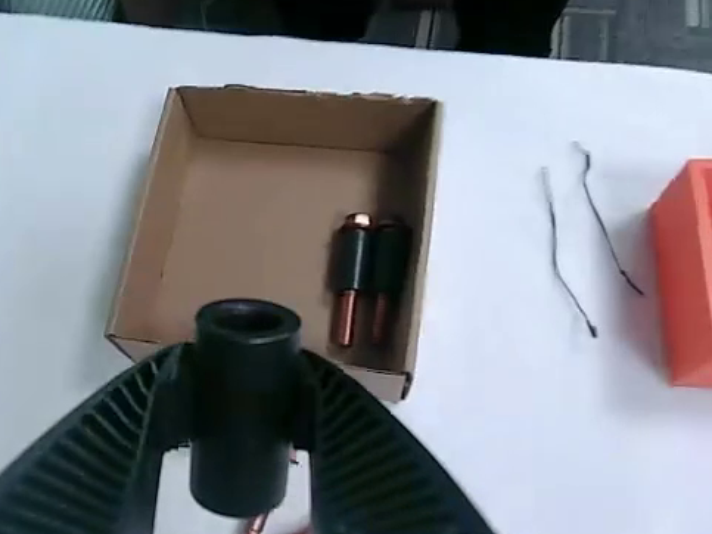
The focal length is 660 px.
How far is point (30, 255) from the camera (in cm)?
40.8
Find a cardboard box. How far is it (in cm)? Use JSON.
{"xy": [260, 170], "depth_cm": 40.5}
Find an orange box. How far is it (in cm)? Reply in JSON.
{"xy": [686, 213], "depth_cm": 31.7}
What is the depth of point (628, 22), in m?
1.144
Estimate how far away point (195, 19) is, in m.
1.326
